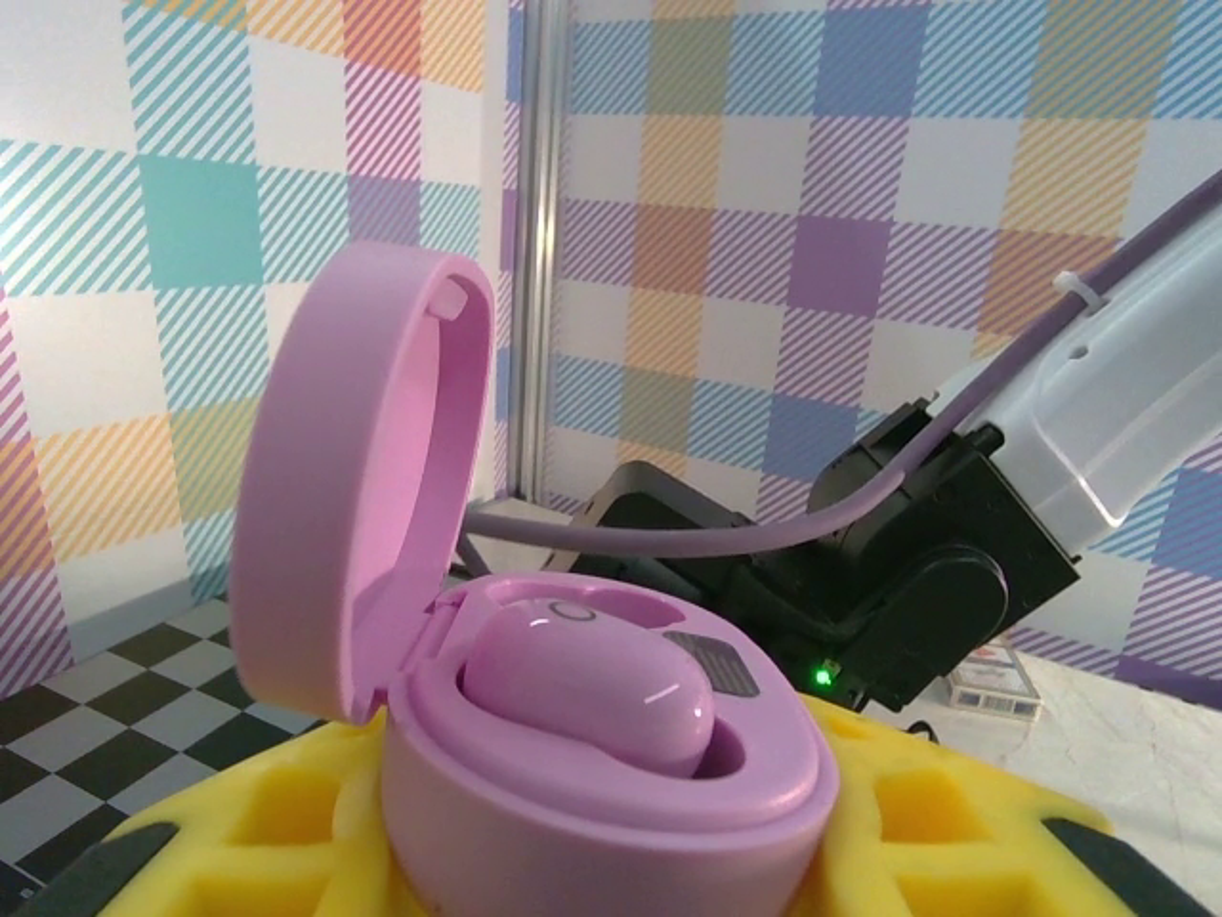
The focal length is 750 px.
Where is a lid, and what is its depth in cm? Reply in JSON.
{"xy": [371, 411], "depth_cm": 5.3}
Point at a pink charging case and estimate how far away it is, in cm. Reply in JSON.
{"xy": [516, 820], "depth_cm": 4.9}
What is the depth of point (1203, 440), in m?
0.23
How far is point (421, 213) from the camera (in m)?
0.72
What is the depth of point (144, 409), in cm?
52.5
